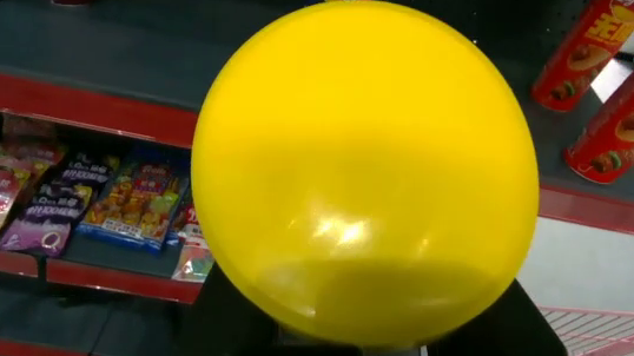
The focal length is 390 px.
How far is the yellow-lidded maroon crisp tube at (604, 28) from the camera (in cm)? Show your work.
Actual size ≈ 6.3 cm
Edge pixels: (583, 12), (622, 43)
Apparent size = √((622 − 583)² + (43 − 12)²) = 50 px
Distance from the camera = focal length × actual size / apparent size = 390 × 6.3 / 50 = 49.1 cm
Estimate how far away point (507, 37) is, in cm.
65.2
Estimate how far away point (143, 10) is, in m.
0.56
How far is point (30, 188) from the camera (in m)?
0.76
